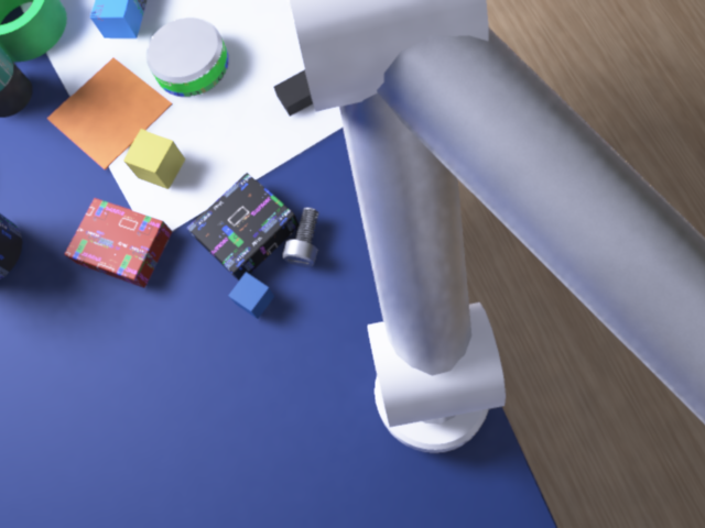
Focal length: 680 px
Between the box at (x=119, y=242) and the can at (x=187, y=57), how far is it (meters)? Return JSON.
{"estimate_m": 0.212}
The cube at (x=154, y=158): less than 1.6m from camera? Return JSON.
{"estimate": true}
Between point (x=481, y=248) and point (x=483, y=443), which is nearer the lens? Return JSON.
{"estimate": "point (x=483, y=443)"}
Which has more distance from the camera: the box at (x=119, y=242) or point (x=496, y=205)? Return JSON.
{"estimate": "box at (x=119, y=242)"}
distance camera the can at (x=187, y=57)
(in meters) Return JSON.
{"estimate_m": 0.707}
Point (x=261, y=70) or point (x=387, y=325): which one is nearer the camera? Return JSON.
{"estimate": "point (x=387, y=325)"}
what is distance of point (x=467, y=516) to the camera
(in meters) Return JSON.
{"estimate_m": 0.561}
